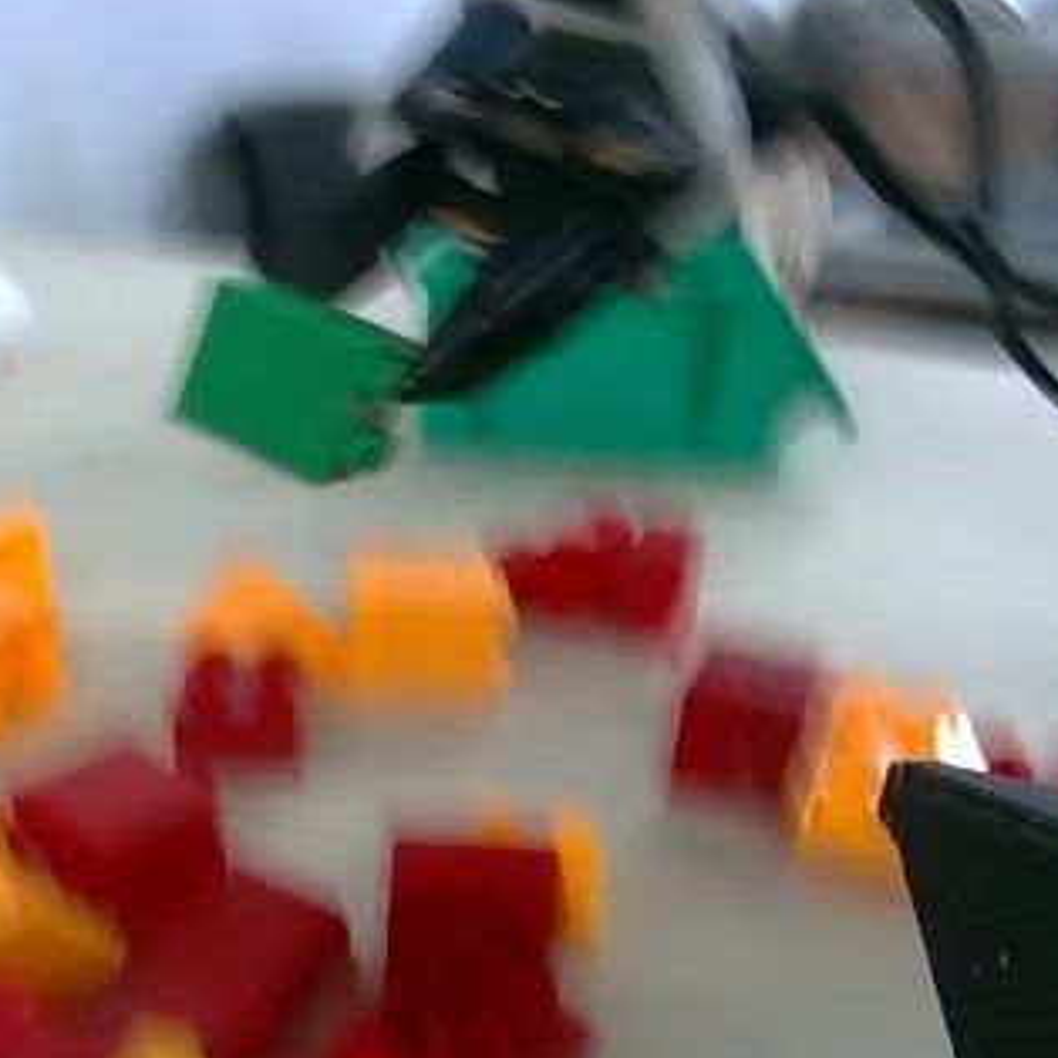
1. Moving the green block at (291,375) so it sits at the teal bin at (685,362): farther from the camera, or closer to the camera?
Farther.
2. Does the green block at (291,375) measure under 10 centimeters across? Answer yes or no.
Yes.
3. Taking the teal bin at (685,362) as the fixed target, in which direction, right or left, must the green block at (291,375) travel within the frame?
Right.
